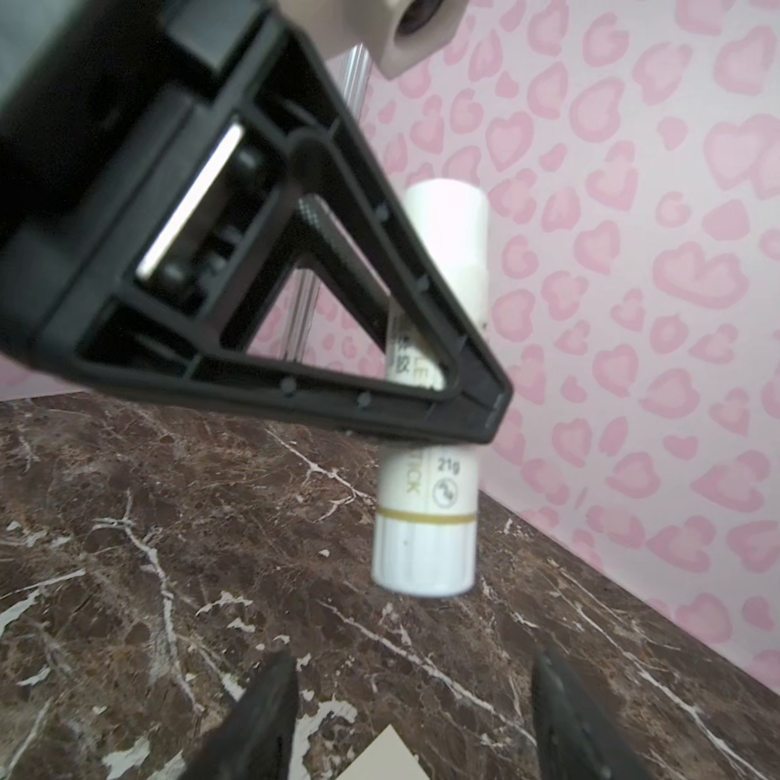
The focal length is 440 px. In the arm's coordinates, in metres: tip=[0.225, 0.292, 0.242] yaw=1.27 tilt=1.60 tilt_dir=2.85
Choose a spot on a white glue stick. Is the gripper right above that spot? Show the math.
White glue stick: pixel (427, 478)
Going straight down, the gripper lands at: (408, 641)
Offset right in the picture: about -0.003 m
Offset up in the picture: about 0.015 m
Picture right, in the arm's axes = (cos(yaw), sin(yaw)) = (cos(1.27), sin(1.27)) = (0.296, 0.955)
Picture up, in the arm's axes = (-sin(yaw), cos(yaw)) = (-0.955, 0.296)
Move = offset right * picture right + offset up * picture up = -0.003 * (0.296, 0.955) + 0.015 * (-0.955, 0.296) = (-0.015, 0.002) m
Goal = tip + move = (0.225, 0.292) + (-0.015, 0.002) = (0.210, 0.294) m
Length of the move = sqrt((-0.015)^2 + 0.002^2) = 0.015 m
Lined up (within 0.02 m)? 0.015 < 0.02, so yes
